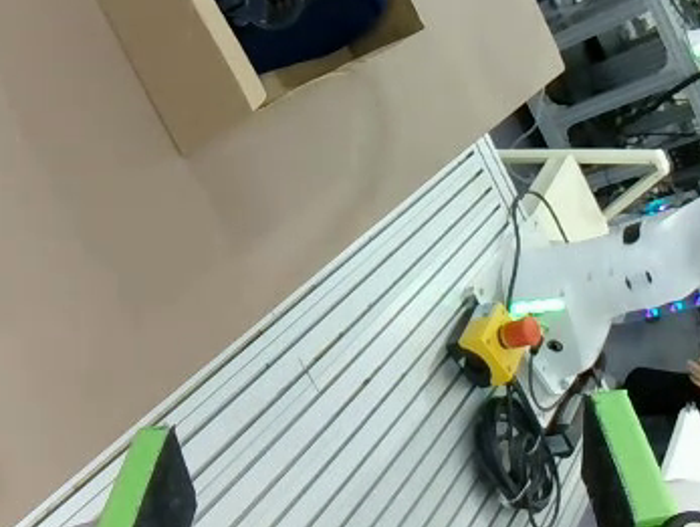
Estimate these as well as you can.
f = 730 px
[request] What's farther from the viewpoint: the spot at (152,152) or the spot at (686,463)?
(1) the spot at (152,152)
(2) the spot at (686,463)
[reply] (2) the spot at (686,463)
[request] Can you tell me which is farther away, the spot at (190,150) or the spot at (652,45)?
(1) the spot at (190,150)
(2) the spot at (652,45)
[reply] (2) the spot at (652,45)
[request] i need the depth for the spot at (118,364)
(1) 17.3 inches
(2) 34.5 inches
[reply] (1) 17.3 inches
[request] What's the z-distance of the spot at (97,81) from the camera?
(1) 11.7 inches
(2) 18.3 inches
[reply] (2) 18.3 inches
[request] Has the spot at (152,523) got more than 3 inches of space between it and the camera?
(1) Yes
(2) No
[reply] (1) Yes
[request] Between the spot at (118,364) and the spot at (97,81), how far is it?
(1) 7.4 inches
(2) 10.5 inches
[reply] (1) 7.4 inches
